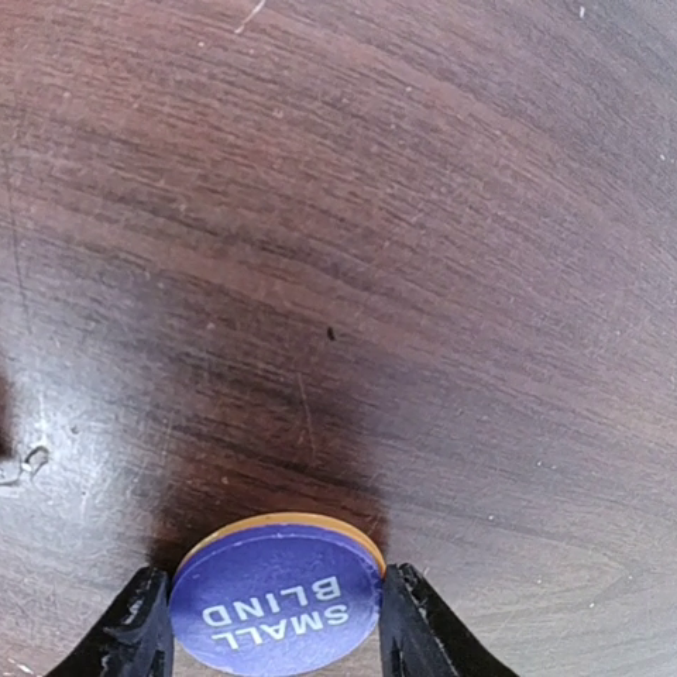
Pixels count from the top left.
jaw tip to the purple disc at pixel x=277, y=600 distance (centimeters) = 0.5
